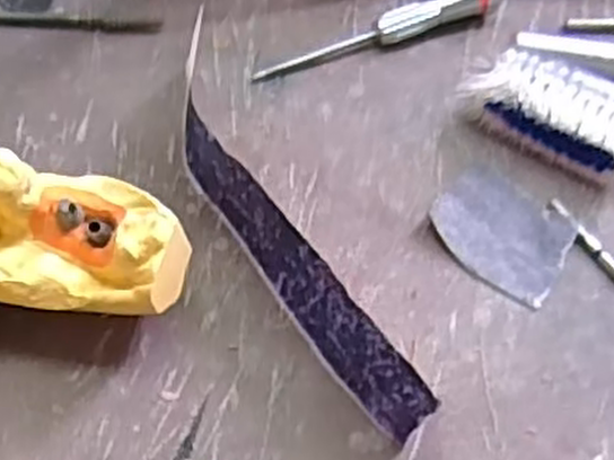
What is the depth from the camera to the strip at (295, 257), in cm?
18.2
